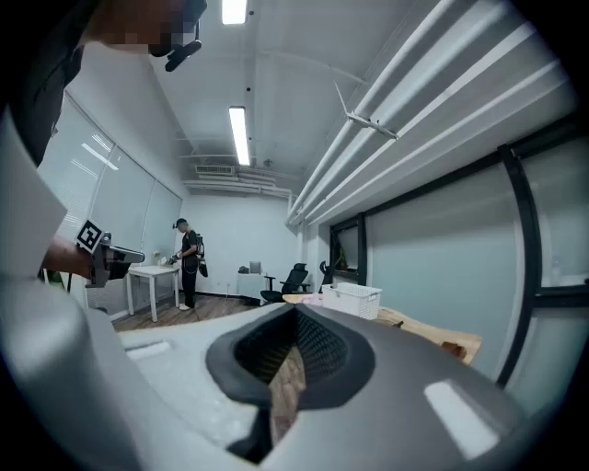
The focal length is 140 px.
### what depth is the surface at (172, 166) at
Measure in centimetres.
I'd estimate 238.8 cm.

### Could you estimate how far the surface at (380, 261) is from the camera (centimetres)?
Maybe 158.3 cm.

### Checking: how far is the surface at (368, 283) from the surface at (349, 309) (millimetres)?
approx 1207 mm

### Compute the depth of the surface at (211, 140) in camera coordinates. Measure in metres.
2.340 m.

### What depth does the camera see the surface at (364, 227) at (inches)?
Roughly 74.0 in.

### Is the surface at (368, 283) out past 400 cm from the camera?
no

